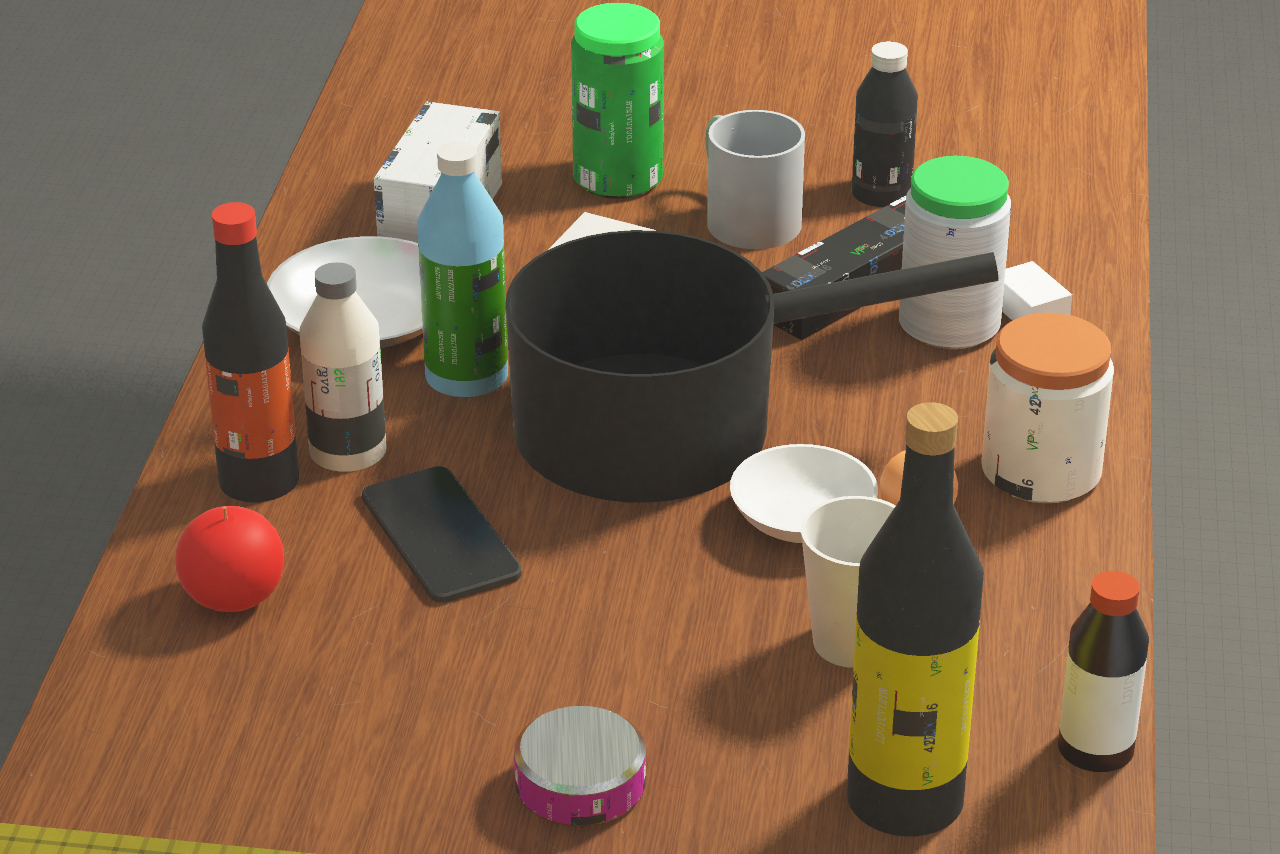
1. What distance separates the bowl at pixel [795, 485] from the mug at pixel [755, 178]?
A: 0.6 ft
B: 0.1 ft
C: 1.1 ft
D: 0.3 ft
C
2. From where this photo was taken, how far away is the mug at pixel [755, 178]?
A: 7.8 ft
B: 4.0 ft
A
3. The mug at pixel [755, 178], length end to end?
A: 0.8 ft
B: 1.5 ft
C: 0.4 ft
C
